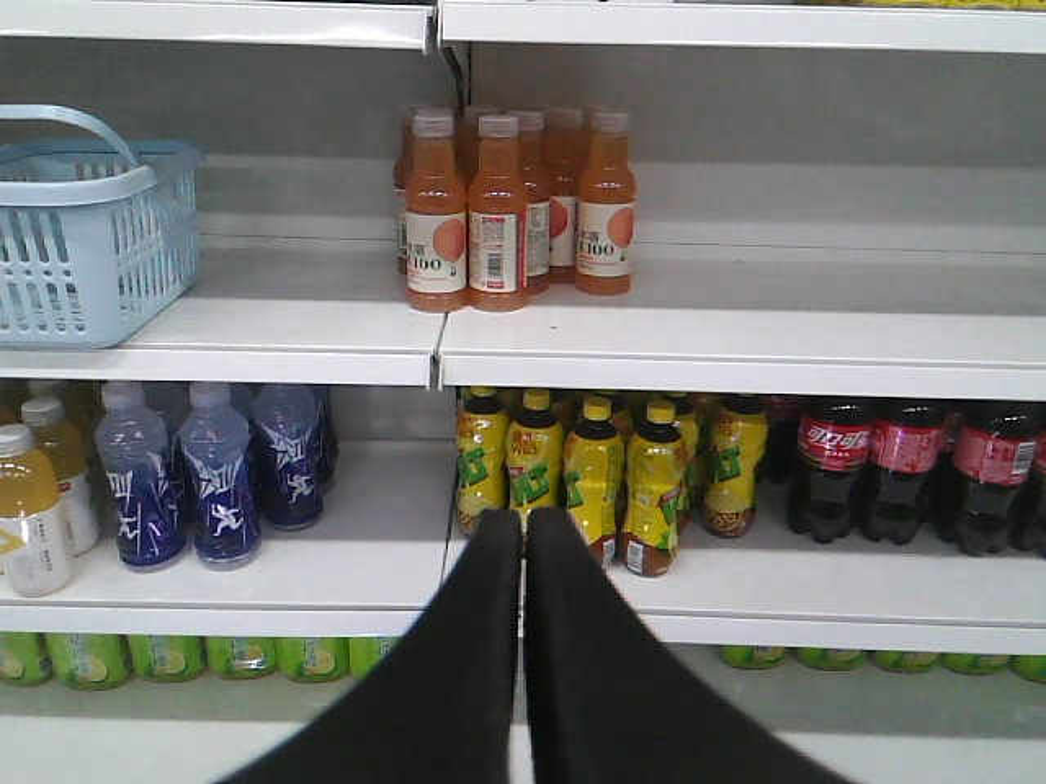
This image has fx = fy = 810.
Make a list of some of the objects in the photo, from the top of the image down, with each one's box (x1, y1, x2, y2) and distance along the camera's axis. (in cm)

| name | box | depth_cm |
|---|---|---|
| light blue plastic basket | [0, 105, 203, 348] | 69.6 |
| orange juice bottle | [456, 105, 500, 188] | 83.9 |
| orange juice bottle | [544, 106, 585, 283] | 91.2 |
| orange juice bottle | [510, 109, 551, 294] | 86.6 |
| orange juice bottle | [575, 111, 636, 294] | 88.6 |
| orange juice bottle | [405, 111, 467, 312] | 81.9 |
| orange juice bottle | [467, 114, 528, 312] | 82.5 |
| blue water bottle | [95, 381, 185, 570] | 86.9 |
| blue water bottle | [178, 382, 260, 568] | 87.8 |
| blue water bottle | [255, 384, 324, 531] | 95.0 |
| yellow bottle | [456, 387, 508, 534] | 92.6 |
| yellow bottle | [507, 389, 564, 518] | 90.0 |
| yellow bottle | [564, 395, 624, 568] | 87.9 |
| yellow bottle | [21, 395, 100, 555] | 88.0 |
| dark cola bottle | [788, 397, 873, 544] | 94.1 |
| dark cola bottle | [855, 399, 946, 544] | 93.9 |
| yellow bottle | [623, 400, 688, 577] | 87.3 |
| dark cola bottle | [945, 402, 1038, 555] | 92.8 |

